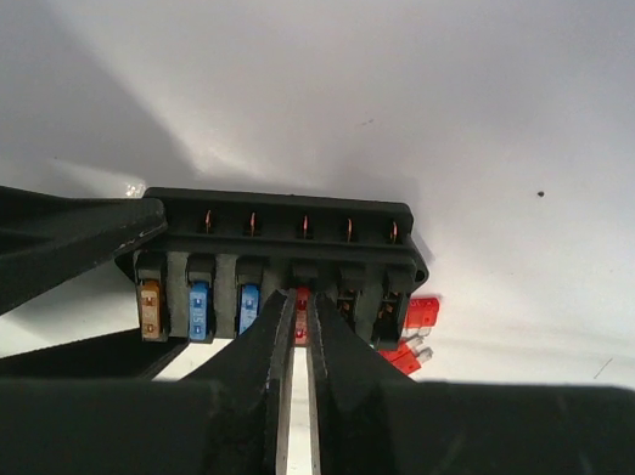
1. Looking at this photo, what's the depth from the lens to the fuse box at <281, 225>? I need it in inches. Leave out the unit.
6.3
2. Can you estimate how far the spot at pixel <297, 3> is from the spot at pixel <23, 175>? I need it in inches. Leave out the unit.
4.2
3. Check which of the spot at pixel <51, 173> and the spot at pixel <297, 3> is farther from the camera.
spot at pixel <51, 173>
